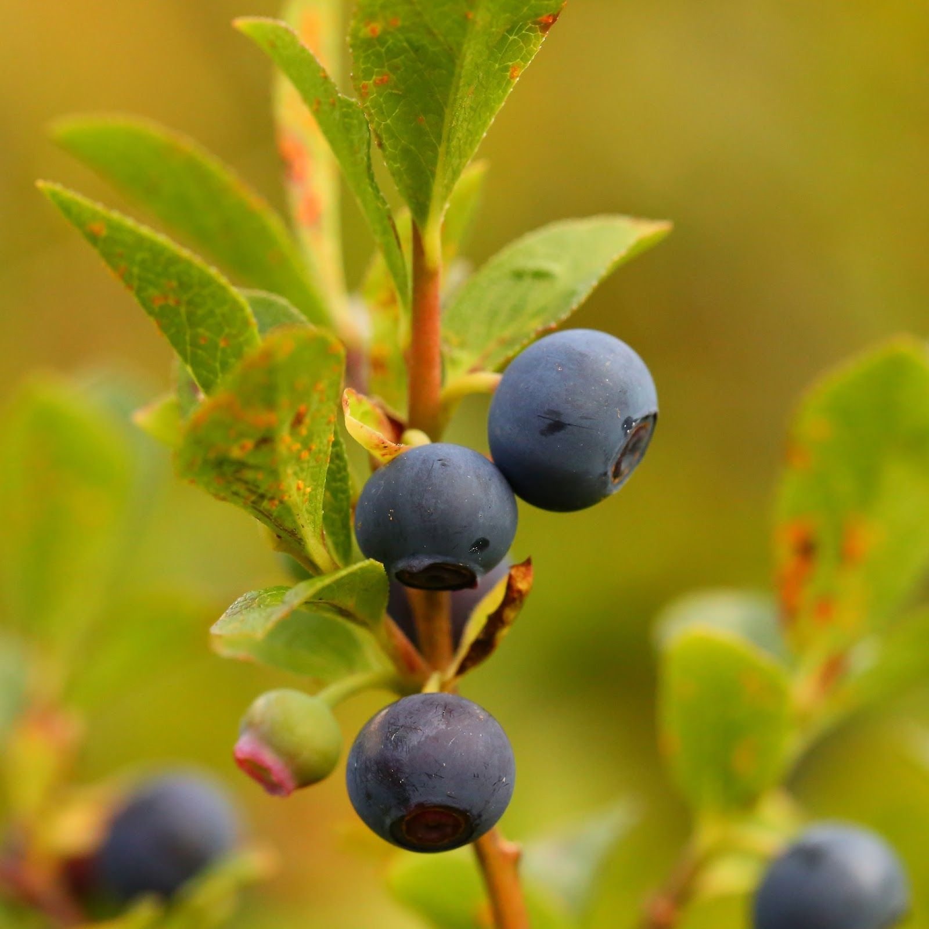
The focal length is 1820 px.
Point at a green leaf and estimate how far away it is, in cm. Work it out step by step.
Pixel: (337, 132)
Endpoints: (272, 21), (406, 294)
Apparent size = √((406 - 272)² + (294 - 21)²) = 304 px
True size ≈ 1.3 cm
Depth = focal length · true size / apparent size = 1820 · 1.3 / 304 = 7.8 cm
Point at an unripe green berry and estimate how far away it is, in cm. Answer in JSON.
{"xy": [288, 741], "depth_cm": 7.8}
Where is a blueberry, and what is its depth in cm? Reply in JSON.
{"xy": [571, 420], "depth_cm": 8.0}
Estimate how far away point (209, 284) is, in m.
0.076
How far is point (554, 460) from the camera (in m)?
0.080
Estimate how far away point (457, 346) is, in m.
0.087
